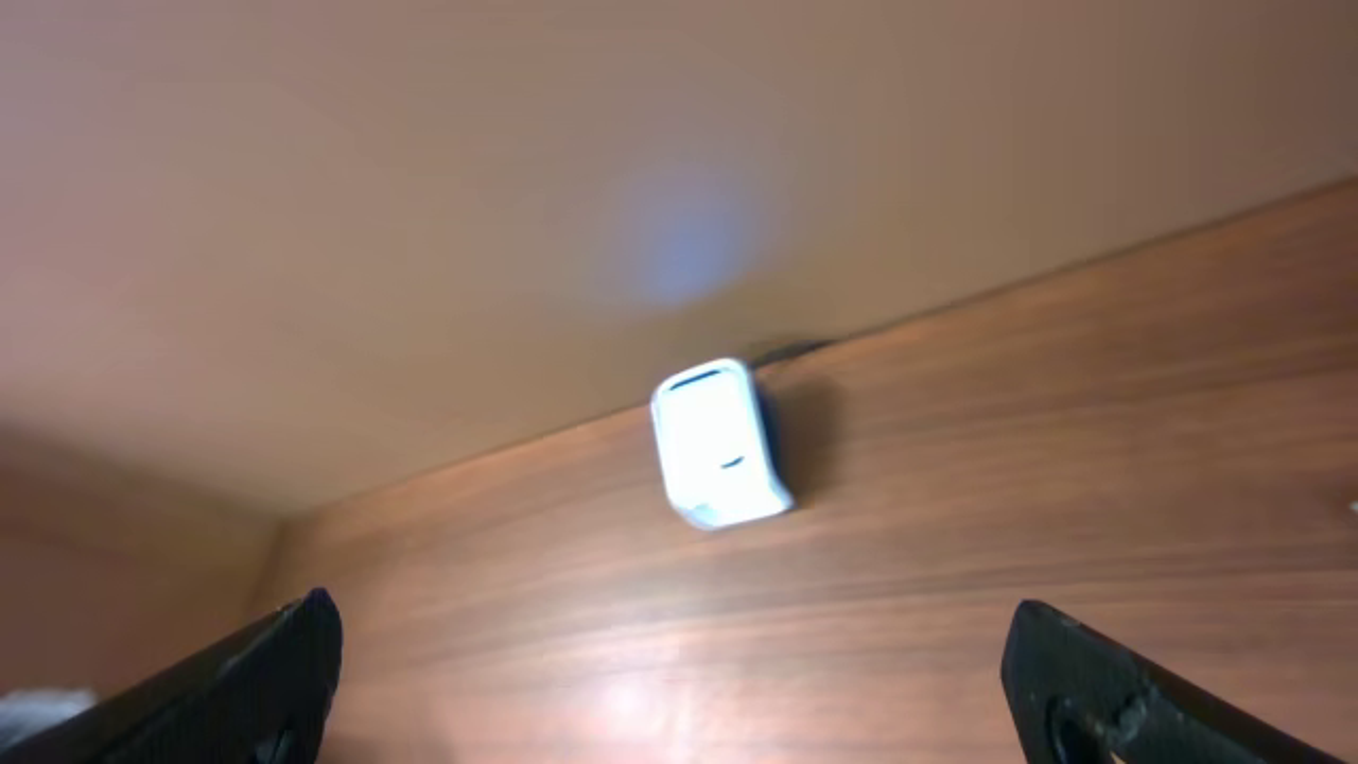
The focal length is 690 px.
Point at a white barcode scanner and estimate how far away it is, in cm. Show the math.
Position in the image: (724, 487)
Edges: (688, 371), (737, 522)
Size in the image = √((737 - 688)² + (522 - 371)²) = 159 px
True size ≈ 13.7 cm
Depth = focal length × true size / size in the image = 690 × 13.7 / 159 = 59.5 cm
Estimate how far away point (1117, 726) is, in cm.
7.2
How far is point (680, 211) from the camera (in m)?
0.513
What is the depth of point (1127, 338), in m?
0.496
